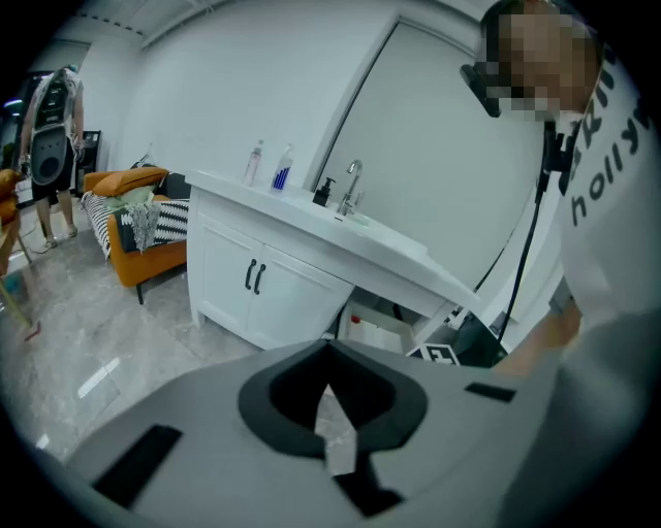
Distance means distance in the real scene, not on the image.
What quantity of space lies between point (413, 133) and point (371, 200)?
531 millimetres

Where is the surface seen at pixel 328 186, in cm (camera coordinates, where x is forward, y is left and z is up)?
(71.6, 0.1, 38.2)

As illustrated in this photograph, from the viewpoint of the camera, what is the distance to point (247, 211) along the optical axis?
1.364 feet

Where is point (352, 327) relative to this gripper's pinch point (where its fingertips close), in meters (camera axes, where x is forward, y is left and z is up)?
(0.377, -0.069, -0.157)

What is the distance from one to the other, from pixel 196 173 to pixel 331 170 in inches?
30.14

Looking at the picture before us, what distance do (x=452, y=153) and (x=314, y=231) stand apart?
1.123 m

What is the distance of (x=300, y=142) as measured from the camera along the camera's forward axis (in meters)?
0.721

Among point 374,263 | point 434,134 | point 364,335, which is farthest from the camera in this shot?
point 434,134

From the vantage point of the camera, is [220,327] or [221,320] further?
[220,327]

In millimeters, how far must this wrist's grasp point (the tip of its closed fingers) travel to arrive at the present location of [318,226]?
296

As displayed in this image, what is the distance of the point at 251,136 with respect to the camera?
2.421 ft

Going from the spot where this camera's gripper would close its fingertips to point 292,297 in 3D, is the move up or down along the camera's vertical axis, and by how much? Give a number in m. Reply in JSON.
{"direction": "down", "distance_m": 0.059}

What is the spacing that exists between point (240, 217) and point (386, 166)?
0.891m

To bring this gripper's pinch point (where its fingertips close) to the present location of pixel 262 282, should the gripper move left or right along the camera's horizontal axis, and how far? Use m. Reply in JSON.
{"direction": "left", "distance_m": 0.231}

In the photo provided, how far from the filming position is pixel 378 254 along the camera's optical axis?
368 mm

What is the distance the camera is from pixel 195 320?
2.188 feet

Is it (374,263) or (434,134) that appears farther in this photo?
(434,134)

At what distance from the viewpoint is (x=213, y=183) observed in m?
0.362

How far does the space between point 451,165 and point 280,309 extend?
4.237 ft

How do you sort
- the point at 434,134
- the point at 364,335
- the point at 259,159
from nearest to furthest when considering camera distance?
the point at 364,335, the point at 259,159, the point at 434,134

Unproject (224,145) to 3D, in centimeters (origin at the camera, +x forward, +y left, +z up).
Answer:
(77.8, 70.1, 79.4)

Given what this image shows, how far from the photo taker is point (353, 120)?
2.524ft

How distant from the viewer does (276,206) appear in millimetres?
364

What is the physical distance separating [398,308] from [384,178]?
77.4 centimetres

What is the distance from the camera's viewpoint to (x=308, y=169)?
769 mm

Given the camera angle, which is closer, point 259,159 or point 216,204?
point 216,204

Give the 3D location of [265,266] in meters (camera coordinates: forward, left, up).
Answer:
(0.474, 0.201, -0.009)
